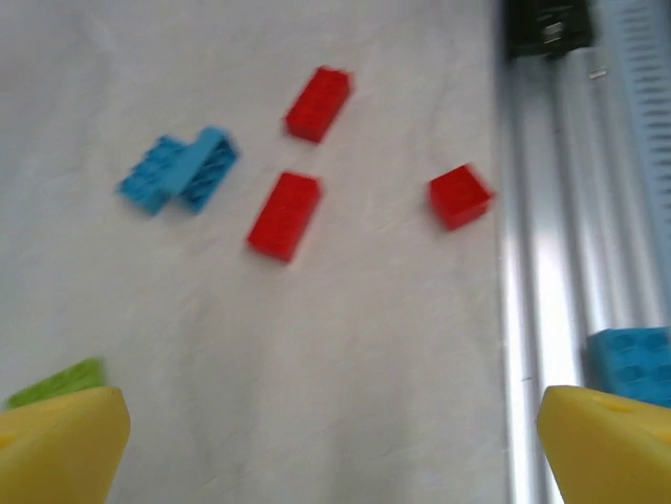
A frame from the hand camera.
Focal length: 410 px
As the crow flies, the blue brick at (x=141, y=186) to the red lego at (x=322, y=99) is 16 cm.
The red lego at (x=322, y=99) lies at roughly 33 cm from the camera.
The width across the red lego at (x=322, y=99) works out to 3 cm.
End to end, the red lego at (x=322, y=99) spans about 7 cm.
